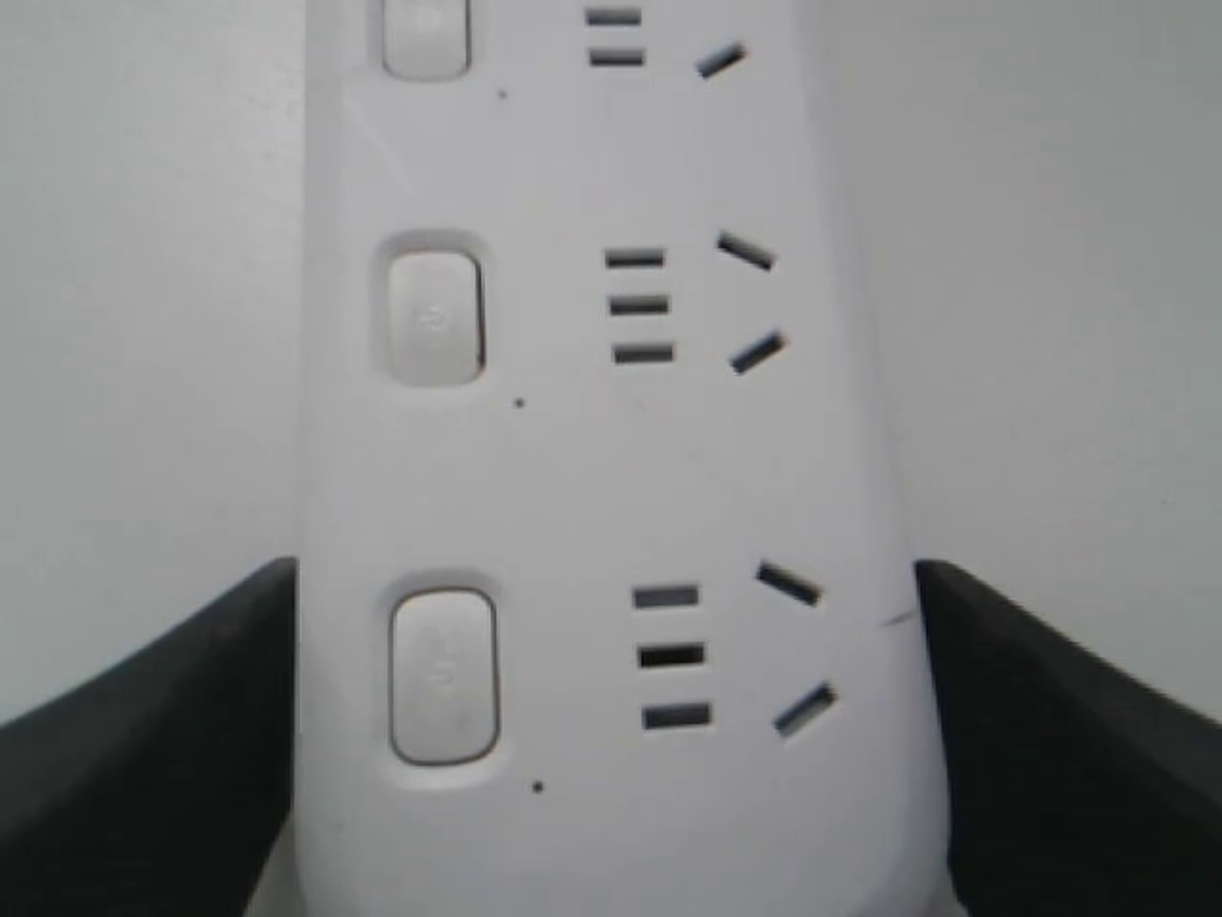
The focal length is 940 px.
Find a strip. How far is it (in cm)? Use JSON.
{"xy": [575, 480], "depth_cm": 11.2}
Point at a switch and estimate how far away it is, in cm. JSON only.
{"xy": [442, 673], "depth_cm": 10.5}
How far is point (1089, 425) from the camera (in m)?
0.152
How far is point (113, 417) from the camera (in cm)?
13.8
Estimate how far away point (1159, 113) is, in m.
0.169
